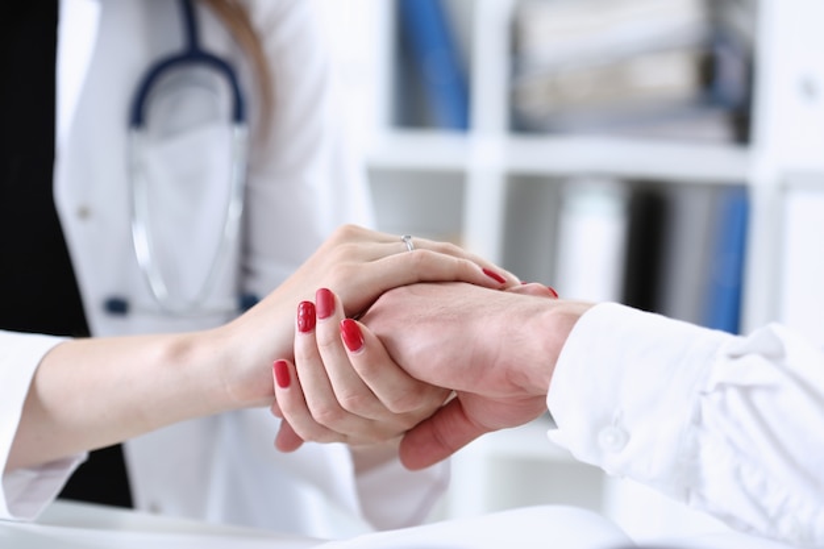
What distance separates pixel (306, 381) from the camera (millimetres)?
It's roughly 1551 mm from the lens.
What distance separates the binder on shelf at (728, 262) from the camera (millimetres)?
It's roughly 2822 mm from the lens.
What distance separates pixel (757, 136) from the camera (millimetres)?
It's roughly 2851 mm from the lens.
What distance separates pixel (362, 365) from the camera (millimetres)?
It's roughly 1518 mm from the lens.
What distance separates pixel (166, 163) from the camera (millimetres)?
It's roughly 2094 mm from the lens.
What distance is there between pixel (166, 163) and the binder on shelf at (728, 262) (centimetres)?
It comes to 114.2 cm.
